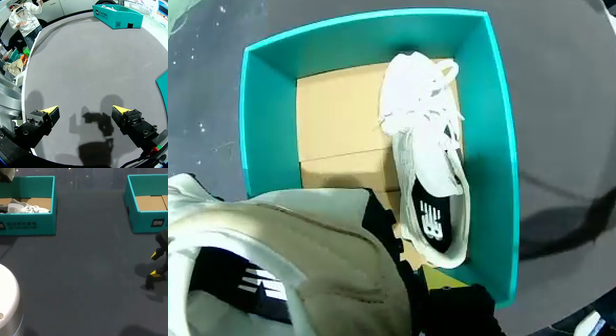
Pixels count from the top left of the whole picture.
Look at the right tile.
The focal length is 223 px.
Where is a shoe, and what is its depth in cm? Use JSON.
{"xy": [429, 166], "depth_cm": 23.2}
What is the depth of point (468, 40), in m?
0.252
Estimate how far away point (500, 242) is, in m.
0.258
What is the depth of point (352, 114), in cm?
32.6
